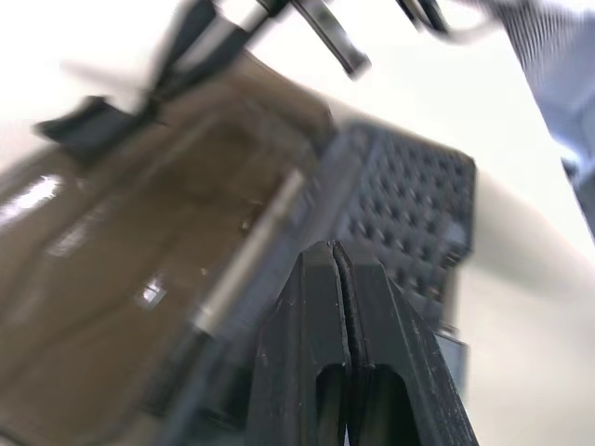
The range from the camera to point (428, 179) is 229 mm.
The range from the camera to point (390, 124) is 272 mm.
The range from the camera to point (253, 206) is 186 mm.
The range from the camera to point (72, 242) is 146 mm.
The range from the camera to point (438, 288) is 175 mm.
